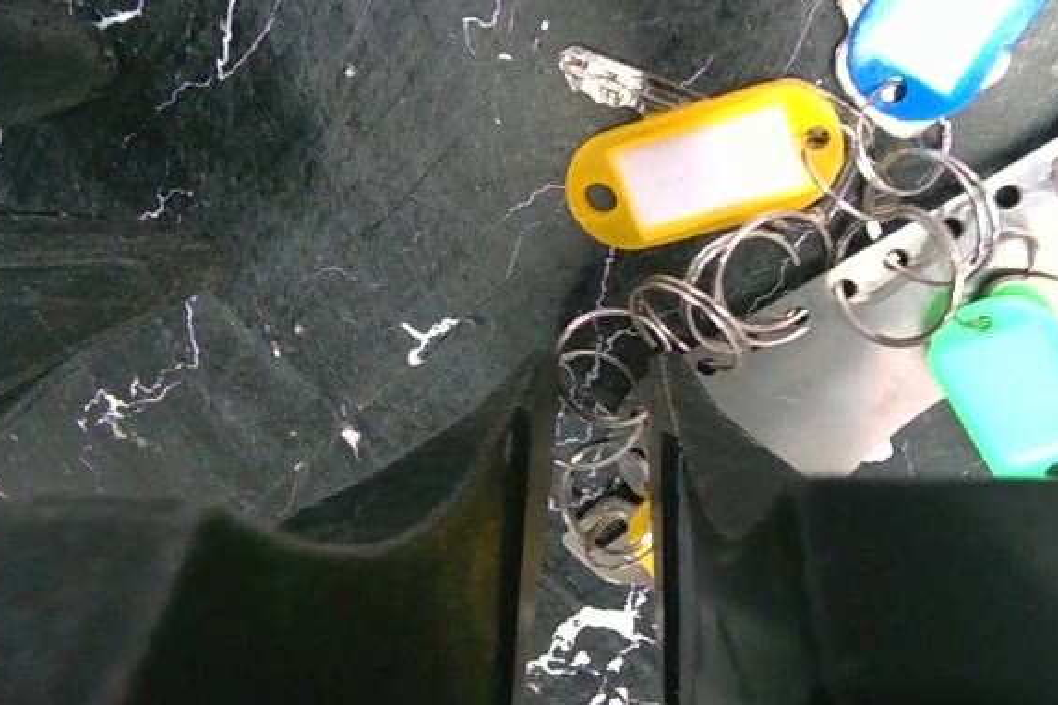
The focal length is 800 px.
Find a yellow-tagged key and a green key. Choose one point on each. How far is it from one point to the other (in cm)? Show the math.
Yellow-tagged key: pixel (685, 172), depth ≈ 13.7 cm
Green key: pixel (1005, 362), depth ≈ 13.3 cm
Gap across the image ≈ 6.2 cm
Depth gap = 13.7 - 13.3 = 0.4 cm
Straight-line distance = sqrt(gap across the image^2 + depth gap^2) = sqrt(6.2^2 + 0.4^2) = 6.2 cm
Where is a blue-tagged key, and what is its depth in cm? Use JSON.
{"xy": [946, 2], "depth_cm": 11.9}
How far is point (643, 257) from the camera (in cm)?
14.9
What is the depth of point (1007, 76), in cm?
12.5
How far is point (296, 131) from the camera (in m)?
0.151
